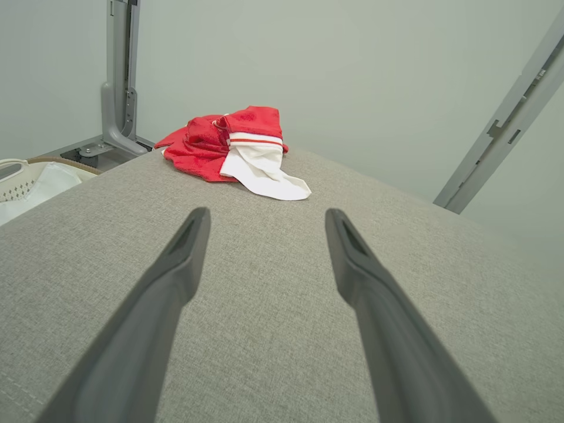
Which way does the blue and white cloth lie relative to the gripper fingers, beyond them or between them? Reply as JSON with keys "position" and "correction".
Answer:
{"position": "beyond the fingertips", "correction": "the cloth is red and white, not blue and white"}
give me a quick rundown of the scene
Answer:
Two grey gripper fingers reach in over a grey fabric-like surface, with a crumpled red and white cloth lying near the far edge. A pale wall or panel is behind it, with metal uprights at left and right. Part of a light-coloured basket shows at the left edge.
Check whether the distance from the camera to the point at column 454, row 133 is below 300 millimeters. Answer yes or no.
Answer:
no
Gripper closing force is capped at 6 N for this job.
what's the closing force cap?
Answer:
The closing force is capped at 6 N.
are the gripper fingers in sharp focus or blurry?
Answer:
Slightly blurry, out of focus
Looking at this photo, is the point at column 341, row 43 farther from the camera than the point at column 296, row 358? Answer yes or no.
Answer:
yes
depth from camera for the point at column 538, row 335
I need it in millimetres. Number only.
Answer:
295
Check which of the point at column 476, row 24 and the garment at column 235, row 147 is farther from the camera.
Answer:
point at column 476, row 24
